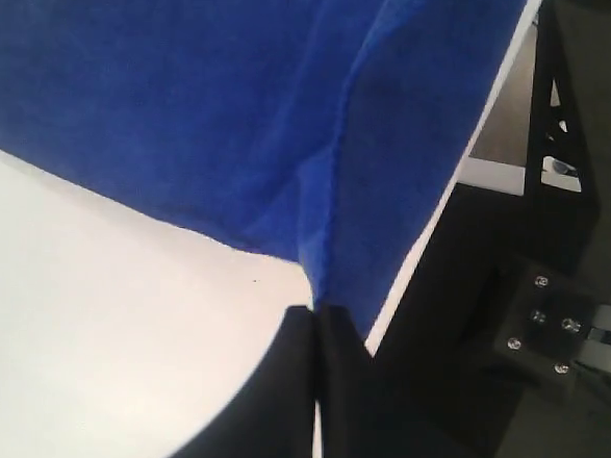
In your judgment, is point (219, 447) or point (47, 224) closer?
point (219, 447)

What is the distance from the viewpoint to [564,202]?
40.3 centimetres

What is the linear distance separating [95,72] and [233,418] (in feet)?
1.15

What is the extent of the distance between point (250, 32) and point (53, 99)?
0.15 metres

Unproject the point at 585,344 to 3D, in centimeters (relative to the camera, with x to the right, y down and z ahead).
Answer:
(19.5, 8.0, 36.3)

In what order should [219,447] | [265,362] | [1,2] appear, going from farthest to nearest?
[1,2], [265,362], [219,447]

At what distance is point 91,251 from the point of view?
383 mm

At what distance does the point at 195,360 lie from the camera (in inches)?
15.05

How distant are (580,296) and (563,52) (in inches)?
7.47

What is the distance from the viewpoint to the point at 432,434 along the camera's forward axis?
0.07 meters

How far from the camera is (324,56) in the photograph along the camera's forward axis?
13.32 inches

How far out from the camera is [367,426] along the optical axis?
0.07 metres

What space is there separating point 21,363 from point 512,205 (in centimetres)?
38.4

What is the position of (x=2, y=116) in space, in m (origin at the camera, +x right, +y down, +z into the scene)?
(-0.219, -0.082, 0.373)

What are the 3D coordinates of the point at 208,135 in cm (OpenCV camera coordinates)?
(-6.8, -6.6, 36.0)

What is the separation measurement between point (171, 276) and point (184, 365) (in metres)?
0.07

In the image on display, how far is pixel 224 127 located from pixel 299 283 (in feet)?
0.42

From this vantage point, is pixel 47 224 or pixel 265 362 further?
pixel 47 224

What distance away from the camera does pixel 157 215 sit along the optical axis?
14.93 inches

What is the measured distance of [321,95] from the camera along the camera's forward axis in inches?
13.41

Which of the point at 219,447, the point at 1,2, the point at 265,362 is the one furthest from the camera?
the point at 1,2

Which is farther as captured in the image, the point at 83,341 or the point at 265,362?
the point at 83,341

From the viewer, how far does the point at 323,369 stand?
0.09 metres
